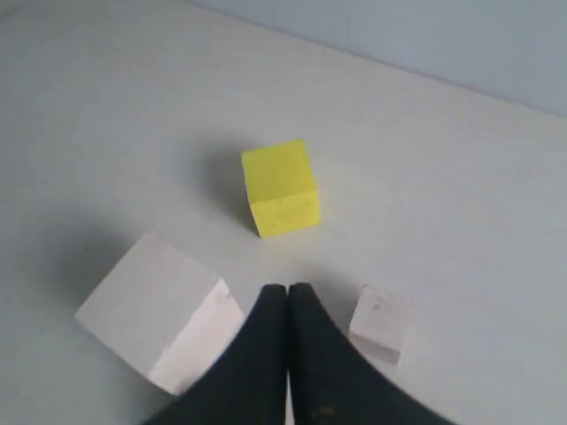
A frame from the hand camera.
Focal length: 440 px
### Check whether the distance from the camera to the yellow cube at pixel (281, 186) is below 90 cm.
yep

### Check whether the distance from the camera to the largest pale wood cube at pixel (155, 305) is below 20 cm.
nope

### Check whether the distance from the camera to the point at (269, 184) is below 20 cm.
nope

### Check whether the distance from the camera to the smallest pale cube at pixel (381, 323) is below 55 cm.
yep

### Check whether the distance from the camera to the point at (548, 88) is below 60 cm.
yep

### Check whether the distance from the camera to the point at (166, 58) is below 30 cm.
nope

